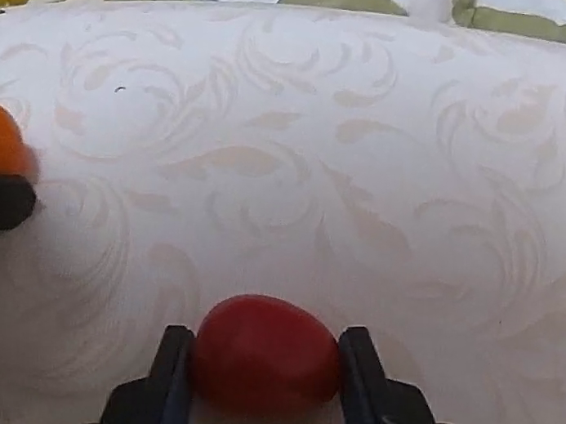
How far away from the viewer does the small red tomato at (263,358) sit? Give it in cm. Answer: around 10.6 cm
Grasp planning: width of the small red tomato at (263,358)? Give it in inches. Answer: around 1.3 in
